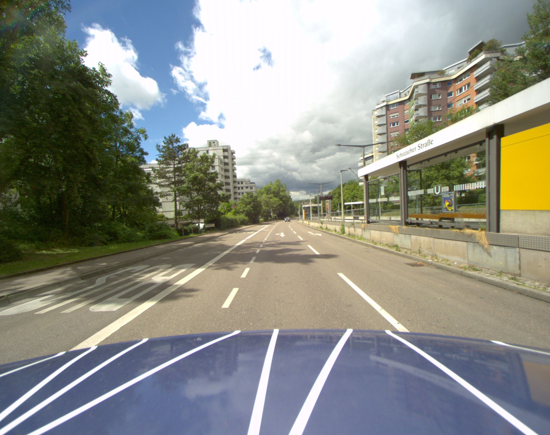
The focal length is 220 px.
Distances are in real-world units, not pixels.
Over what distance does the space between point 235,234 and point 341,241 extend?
1317 cm

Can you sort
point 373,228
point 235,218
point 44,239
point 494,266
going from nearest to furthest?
point 494,266, point 373,228, point 44,239, point 235,218

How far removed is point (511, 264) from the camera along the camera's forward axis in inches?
176

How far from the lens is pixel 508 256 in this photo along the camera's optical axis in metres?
4.56

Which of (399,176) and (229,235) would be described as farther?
(229,235)

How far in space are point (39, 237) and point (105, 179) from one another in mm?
5665

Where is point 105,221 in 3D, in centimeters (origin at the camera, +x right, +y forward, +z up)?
(-1371, 1775, -35)

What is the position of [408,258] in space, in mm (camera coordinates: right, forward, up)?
(4540, 7366, -1416)

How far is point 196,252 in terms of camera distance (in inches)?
446

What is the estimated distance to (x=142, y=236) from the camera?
18.8 meters

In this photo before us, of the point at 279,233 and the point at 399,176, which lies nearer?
the point at 399,176

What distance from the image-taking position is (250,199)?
49931 mm

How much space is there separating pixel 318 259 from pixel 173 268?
5.36m

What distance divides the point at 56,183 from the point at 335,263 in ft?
39.2

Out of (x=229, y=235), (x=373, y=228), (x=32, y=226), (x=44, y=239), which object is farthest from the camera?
(x=229, y=235)

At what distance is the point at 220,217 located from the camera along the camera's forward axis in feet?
93.3

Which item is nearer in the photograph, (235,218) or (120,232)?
(120,232)

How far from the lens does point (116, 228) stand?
57.4 feet

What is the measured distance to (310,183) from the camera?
55.2 metres

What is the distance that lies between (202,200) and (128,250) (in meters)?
12.7

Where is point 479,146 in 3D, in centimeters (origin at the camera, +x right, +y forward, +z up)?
(580, 617, 200)

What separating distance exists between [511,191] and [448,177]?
34486mm

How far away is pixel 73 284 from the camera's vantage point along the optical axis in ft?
19.0
